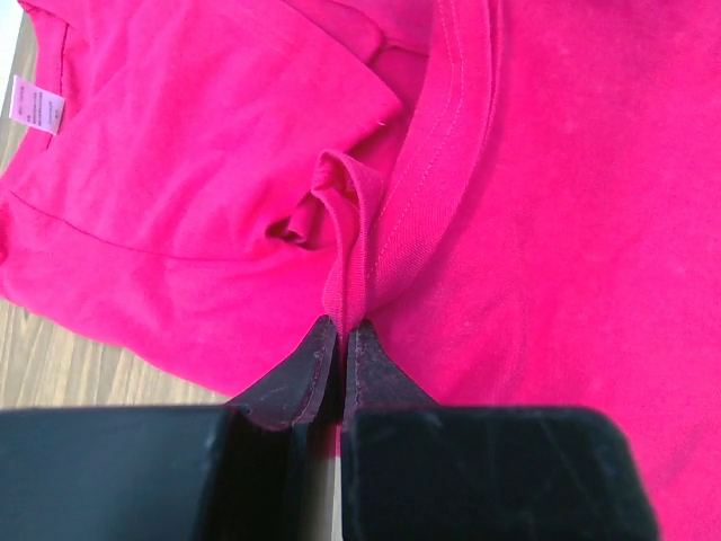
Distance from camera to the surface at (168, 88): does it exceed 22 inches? No.
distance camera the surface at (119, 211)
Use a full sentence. Along the camera's viewing axis, the surface at (119, 211) is 25.2 centimeters out.
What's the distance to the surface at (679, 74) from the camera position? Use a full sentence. From the viewpoint of this photo, the surface at (679, 74) is 17.2 centimeters away.
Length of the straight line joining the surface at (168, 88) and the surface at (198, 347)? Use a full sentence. Taking depth into account, the surface at (168, 88) and the surface at (198, 347) are 14.7 centimeters apart.
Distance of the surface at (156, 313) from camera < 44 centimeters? Yes.
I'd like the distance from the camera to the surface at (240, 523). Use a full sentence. The surface at (240, 523) has a depth from the camera of 4.3 centimeters.
